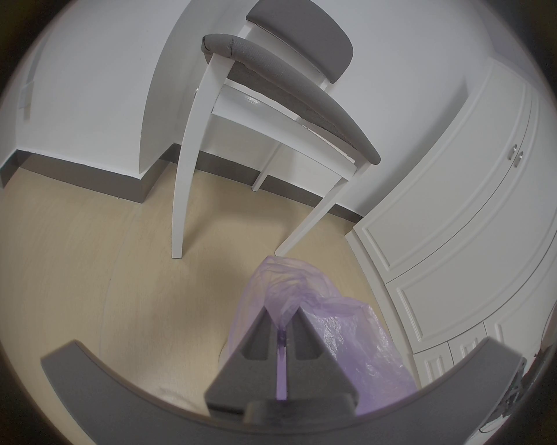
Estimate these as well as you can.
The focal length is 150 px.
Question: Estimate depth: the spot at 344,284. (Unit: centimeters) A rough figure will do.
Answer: It's roughly 63 centimeters from the lens.

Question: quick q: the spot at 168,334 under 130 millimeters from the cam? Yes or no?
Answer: No.

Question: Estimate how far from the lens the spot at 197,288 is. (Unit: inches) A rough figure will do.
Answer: Somewhere near 13 inches.

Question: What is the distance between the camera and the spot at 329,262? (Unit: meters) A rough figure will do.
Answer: The spot at 329,262 sits about 0.68 meters away.

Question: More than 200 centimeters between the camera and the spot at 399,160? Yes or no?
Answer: No.

